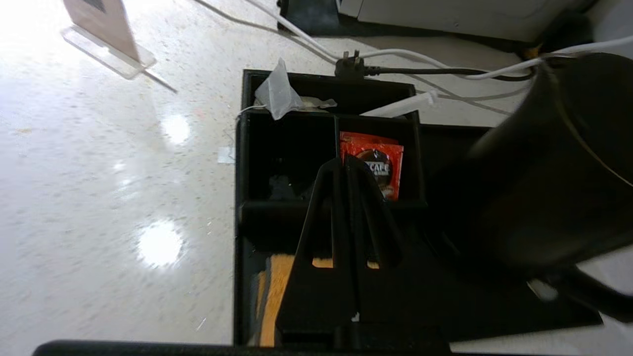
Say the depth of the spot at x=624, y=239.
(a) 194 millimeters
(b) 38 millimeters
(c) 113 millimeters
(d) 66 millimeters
(a) 194 millimeters
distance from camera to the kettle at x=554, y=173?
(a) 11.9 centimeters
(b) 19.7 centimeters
(b) 19.7 centimeters
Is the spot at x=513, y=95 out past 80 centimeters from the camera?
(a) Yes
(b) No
(b) No
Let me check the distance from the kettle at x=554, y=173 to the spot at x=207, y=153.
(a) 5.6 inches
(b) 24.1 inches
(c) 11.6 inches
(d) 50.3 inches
(c) 11.6 inches
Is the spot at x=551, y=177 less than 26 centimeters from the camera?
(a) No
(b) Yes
(b) Yes
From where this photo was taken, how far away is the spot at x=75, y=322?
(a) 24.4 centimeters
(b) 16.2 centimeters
(a) 24.4 centimeters
